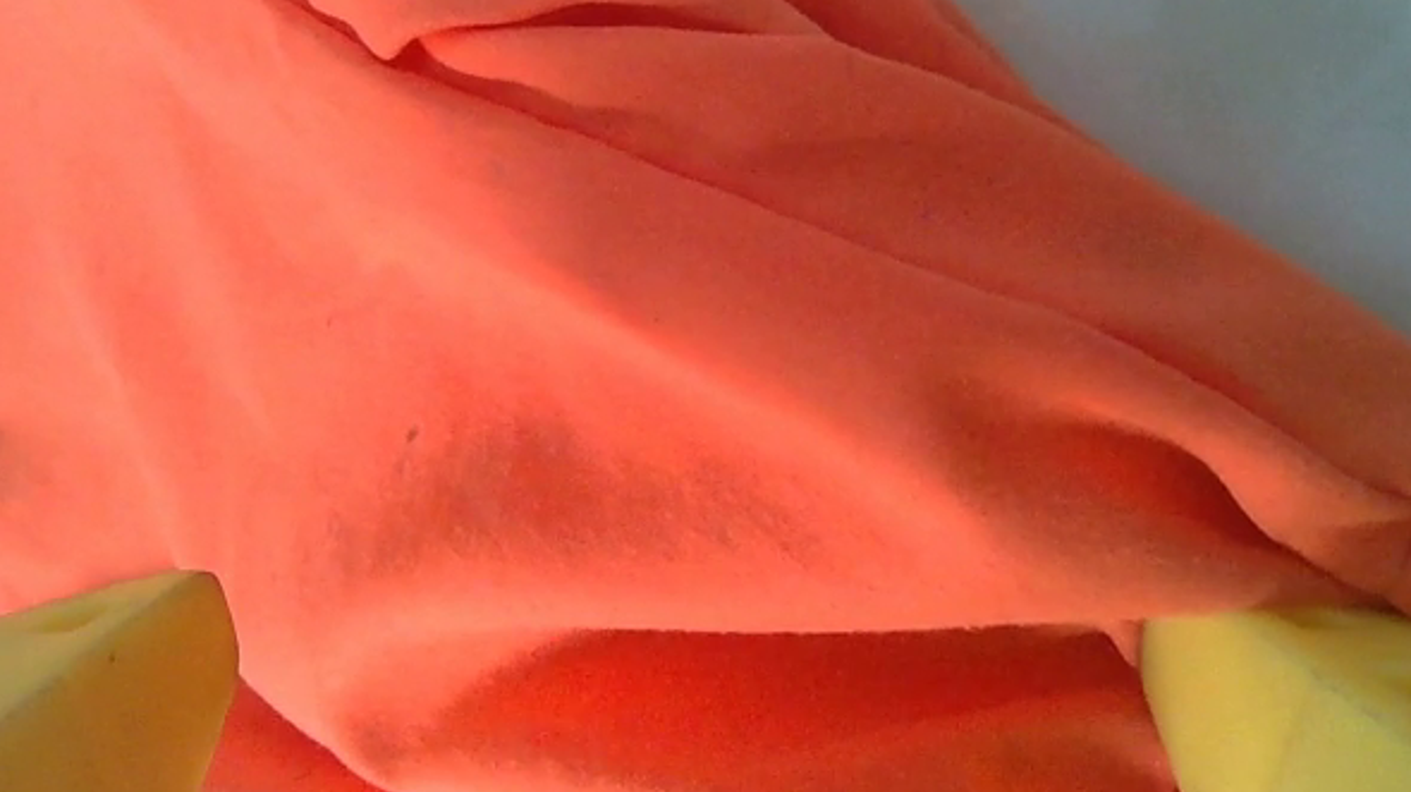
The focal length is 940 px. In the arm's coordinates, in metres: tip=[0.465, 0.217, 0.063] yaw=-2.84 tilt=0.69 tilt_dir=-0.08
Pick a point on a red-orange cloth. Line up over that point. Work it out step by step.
Red-orange cloth: at (749, 551)
Where the gripper would land: (728, 591)
Offset right in the picture ≈ 0.001 m
Offset up in the picture ≈ 0.005 m
Picture right, in the arm's axes = (cos(yaw), sin(yaw)) = (cos(-2.84), sin(-2.84)) = (-0.955, -0.297)
Picture up, in the arm's axes = (-sin(yaw), cos(yaw)) = (0.297, -0.955)
Move = offset right * picture right + offset up * picture up = 0.001 * (-0.955, -0.297) + 0.005 * (0.297, -0.955) = (0.001, -0.005) m
Target = tip + move = (0.465, 0.217) + (0.001, -0.005) = (0.466, 0.212) m
Length of the move = sqrt(0.001^2 + (-0.005)^2) = 0.005 m
Lined up to begin with (within 0.02 m)? 0.005 < 0.02, so yes
